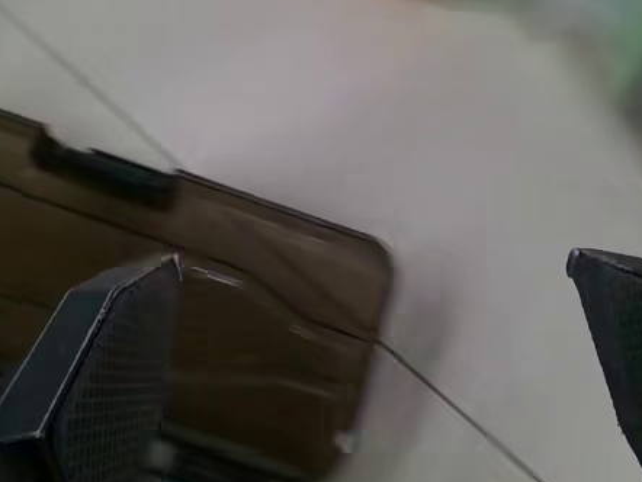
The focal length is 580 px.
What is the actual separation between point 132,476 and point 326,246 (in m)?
0.13

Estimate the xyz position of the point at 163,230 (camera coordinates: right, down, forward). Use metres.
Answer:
(-0.053, -0.004, 0.191)

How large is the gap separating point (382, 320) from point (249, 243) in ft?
0.17

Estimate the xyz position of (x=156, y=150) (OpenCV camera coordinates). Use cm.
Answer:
(-6.8, -3.7, 23.2)

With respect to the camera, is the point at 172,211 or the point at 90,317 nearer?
the point at 90,317

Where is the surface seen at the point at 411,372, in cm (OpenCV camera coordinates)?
(3.1, 4.6, 20.2)

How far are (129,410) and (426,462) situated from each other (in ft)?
0.44

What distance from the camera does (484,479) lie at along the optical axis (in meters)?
0.19

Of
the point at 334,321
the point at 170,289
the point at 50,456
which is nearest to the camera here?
the point at 50,456

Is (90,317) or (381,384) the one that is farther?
(381,384)

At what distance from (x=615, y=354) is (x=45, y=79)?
24.0 centimetres

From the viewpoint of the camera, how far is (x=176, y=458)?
16.9 cm

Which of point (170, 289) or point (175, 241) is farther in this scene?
point (175, 241)

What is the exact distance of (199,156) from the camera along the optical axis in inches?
9.27

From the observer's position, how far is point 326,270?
19.5 centimetres

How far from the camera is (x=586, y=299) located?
3.92 inches

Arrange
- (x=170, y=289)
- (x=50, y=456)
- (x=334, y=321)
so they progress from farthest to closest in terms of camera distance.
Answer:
(x=334, y=321)
(x=170, y=289)
(x=50, y=456)

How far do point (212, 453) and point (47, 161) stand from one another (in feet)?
0.37

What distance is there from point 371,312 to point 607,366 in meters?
0.10

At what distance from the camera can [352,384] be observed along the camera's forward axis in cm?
18.4

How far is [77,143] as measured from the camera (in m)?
0.23

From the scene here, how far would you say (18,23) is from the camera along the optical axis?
257 millimetres

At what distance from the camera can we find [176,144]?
0.24 m
